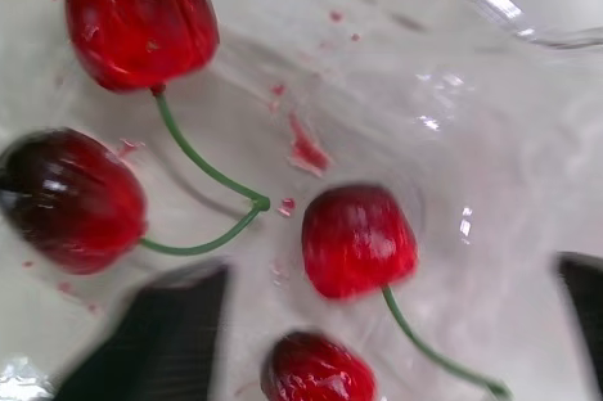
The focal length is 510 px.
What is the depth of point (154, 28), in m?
0.10
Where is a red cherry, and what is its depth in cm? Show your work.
Position in the image: (63, 190)
Opposite edges: (27, 240), (113, 154)
Size in the image = √((113 − 27)² + (240 − 154)²) = 122 px
Actual size ≈ 2.5 cm
Distance = focal length × actual size ÷ size in the image = 510 × 2.5 ÷ 122 = 10.5 cm
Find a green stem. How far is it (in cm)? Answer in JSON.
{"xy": [261, 202], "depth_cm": 13.1}
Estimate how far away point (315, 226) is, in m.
0.12
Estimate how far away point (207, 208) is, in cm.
12.7
